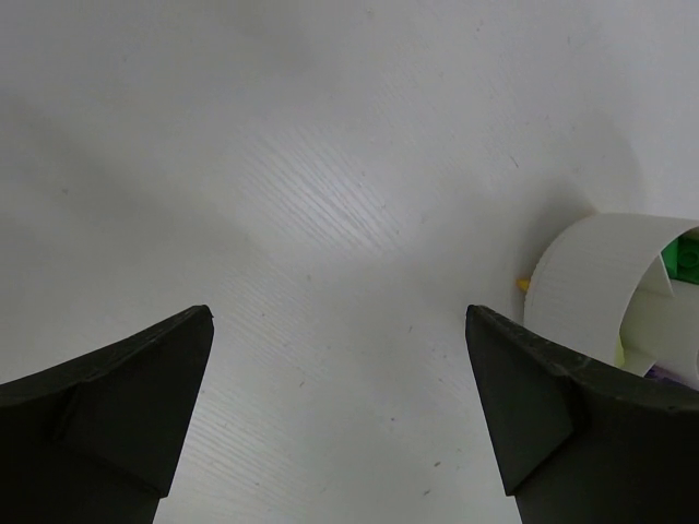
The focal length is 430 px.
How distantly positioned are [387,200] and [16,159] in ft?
0.657

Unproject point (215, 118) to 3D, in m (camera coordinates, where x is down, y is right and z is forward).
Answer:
(-0.081, -0.074, 0.231)

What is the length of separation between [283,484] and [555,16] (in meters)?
0.388

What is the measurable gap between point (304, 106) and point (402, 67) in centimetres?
7.0

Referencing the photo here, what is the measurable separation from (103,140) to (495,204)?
0.257 m

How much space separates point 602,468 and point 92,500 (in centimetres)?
9.5

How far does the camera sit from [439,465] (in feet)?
1.178

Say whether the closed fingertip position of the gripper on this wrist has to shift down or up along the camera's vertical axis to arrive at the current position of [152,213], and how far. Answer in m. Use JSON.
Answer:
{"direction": "up", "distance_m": 0.046}

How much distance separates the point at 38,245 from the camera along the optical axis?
8.29 inches

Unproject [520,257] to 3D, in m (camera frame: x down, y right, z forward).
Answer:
(-0.009, 0.135, 0.344)

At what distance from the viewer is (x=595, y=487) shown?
72mm

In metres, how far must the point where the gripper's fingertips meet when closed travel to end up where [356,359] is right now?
0.160

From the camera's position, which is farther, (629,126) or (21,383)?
(629,126)

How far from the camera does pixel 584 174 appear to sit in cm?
35.3

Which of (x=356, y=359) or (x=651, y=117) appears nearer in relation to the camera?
(x=356, y=359)

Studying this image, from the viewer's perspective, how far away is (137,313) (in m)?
0.236

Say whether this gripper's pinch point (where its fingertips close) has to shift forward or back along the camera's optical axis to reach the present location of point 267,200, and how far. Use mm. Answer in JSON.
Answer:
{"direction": "forward", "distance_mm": 102}

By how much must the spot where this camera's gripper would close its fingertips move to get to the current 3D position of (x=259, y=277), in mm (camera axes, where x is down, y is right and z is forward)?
(-10, -51, 111)

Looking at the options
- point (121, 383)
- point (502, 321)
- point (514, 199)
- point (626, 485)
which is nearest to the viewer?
point (626, 485)

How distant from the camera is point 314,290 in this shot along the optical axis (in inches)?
10.89

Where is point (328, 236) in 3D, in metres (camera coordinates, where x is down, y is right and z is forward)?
(-0.020, -0.015, 0.272)

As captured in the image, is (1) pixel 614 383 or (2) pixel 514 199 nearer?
(1) pixel 614 383

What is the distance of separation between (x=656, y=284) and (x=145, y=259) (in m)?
0.322

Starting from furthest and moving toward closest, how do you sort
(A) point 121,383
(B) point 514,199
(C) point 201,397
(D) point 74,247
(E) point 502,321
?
(B) point 514,199 → (C) point 201,397 → (D) point 74,247 → (E) point 502,321 → (A) point 121,383

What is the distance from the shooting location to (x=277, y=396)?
0.283m

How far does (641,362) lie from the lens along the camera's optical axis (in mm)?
289

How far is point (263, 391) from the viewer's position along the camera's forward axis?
0.911 ft
